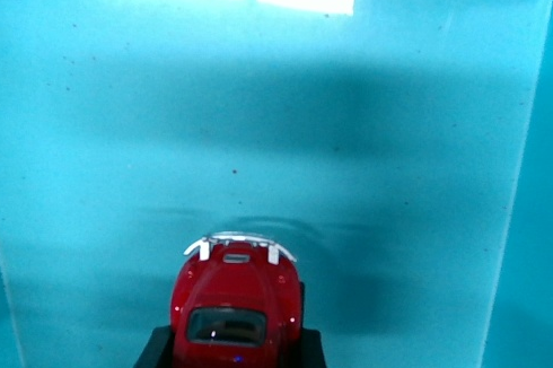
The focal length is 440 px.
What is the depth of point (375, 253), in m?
0.185
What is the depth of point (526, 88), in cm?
16.2
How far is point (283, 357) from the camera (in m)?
0.138
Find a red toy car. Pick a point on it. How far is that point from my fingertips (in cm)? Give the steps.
Where the fingertips would meet: pixel (239, 355), depth ≈ 16.4 cm
Red toy car: pixel (236, 309), depth ≈ 13.8 cm
Forward = object depth - fingertip depth = 13.8 - 16.4 = -2.6 cm
Right of the fingertips ≈ 0.1 cm
Down from the fingertips ≈ -2.4 cm
Distance = √(forward² + right² + down²) = √((-2.6)² + 0.1² + (-2.4)²) = 3.5 cm
